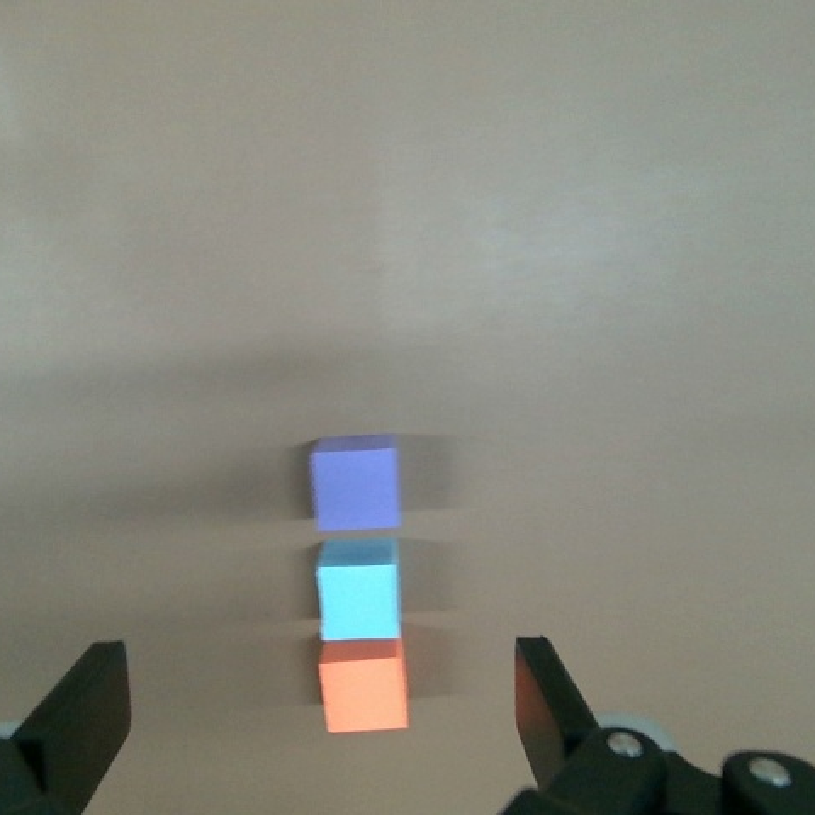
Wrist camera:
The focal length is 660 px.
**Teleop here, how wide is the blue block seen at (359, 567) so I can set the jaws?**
Around 61mm.

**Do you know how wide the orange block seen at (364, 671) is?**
Around 66mm.

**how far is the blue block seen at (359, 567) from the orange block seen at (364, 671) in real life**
Around 85mm.

